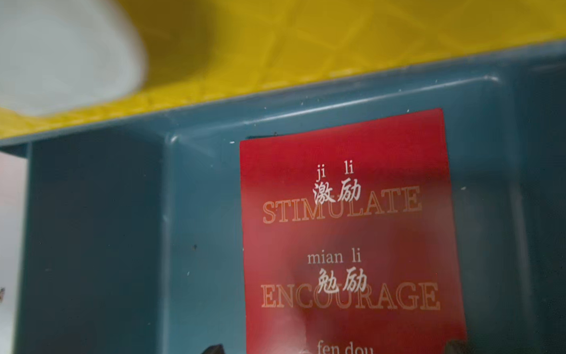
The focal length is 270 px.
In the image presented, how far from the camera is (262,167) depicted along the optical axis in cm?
14.3

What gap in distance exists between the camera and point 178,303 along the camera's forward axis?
0.487 ft

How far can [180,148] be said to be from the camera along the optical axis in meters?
0.168

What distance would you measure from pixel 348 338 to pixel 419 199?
0.064 metres

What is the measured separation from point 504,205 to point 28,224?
188mm

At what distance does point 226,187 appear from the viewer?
0.150m

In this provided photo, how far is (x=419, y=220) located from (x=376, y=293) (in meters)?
0.034

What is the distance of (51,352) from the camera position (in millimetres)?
112

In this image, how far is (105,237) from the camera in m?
0.137

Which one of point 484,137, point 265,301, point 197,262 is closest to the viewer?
point 484,137

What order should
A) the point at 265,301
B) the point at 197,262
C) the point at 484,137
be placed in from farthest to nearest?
the point at 197,262, the point at 265,301, the point at 484,137

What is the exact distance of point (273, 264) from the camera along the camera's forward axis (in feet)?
0.427

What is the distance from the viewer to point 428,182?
11.0 cm

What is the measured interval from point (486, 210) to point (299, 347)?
0.098 metres

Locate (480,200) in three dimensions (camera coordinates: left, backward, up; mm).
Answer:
(-81, -102, -9)

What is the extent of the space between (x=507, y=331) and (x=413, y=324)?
34mm

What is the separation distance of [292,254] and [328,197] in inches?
1.23

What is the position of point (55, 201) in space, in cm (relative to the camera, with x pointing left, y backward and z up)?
(9.5, -12.3, -1.0)

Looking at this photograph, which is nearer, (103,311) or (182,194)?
(103,311)

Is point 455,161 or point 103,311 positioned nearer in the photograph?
point 455,161

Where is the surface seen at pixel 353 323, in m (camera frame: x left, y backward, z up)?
(-0.031, -0.110, -0.059)

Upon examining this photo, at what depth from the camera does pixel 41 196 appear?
0.393ft
